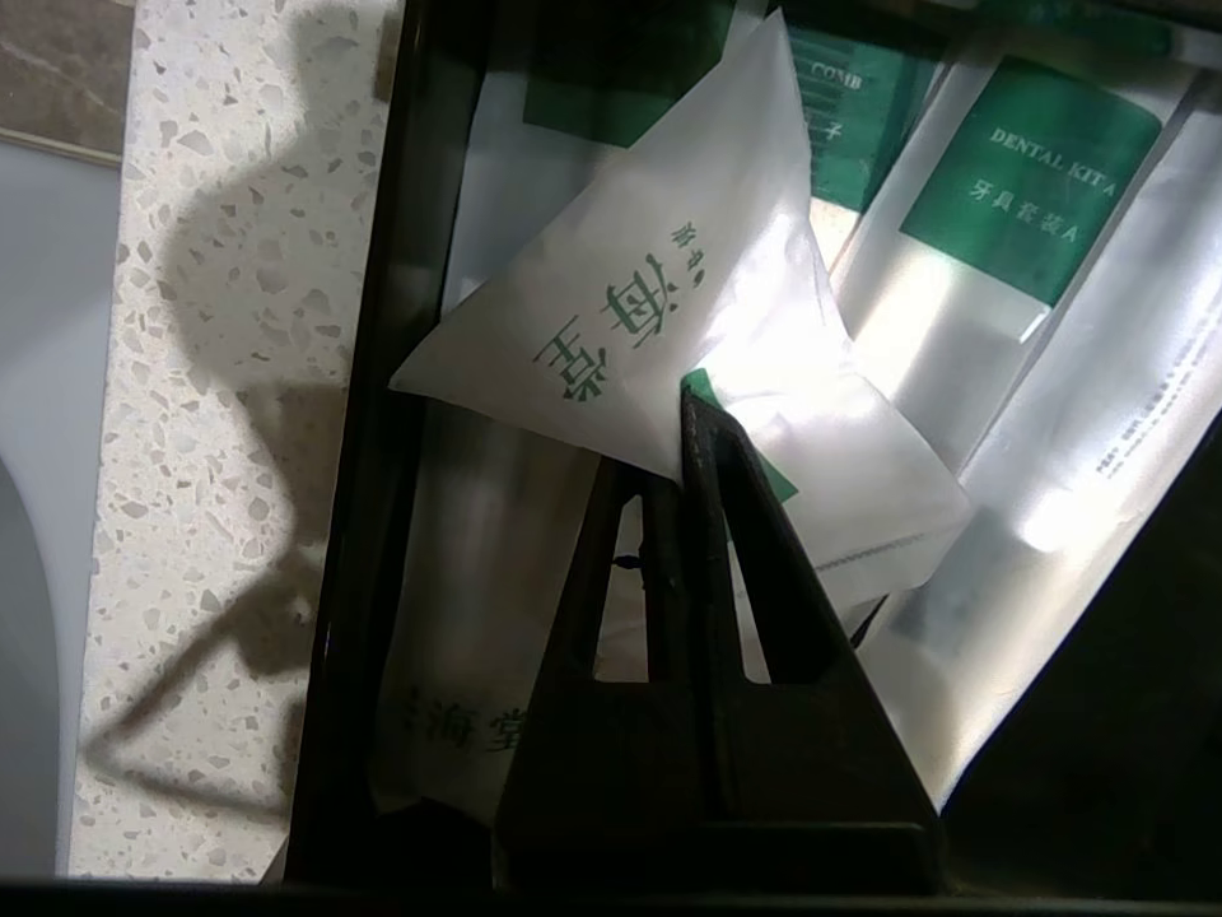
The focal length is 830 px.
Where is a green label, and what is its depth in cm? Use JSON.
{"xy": [1054, 138], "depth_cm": 12.8}
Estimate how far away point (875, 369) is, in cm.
14.5
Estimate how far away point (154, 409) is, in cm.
16.3
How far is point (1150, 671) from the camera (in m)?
0.166
